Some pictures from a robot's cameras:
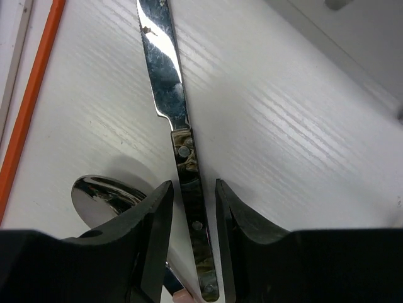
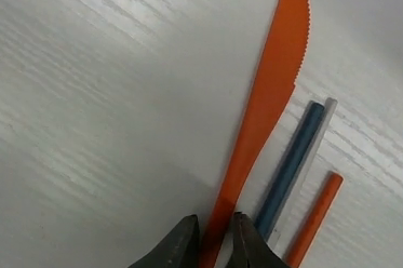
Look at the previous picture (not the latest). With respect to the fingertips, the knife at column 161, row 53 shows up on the left side of the frame.
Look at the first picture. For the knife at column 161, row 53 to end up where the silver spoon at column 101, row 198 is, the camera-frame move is 3 centimetres to the left, 8 centimetres down and 0 centimetres back.
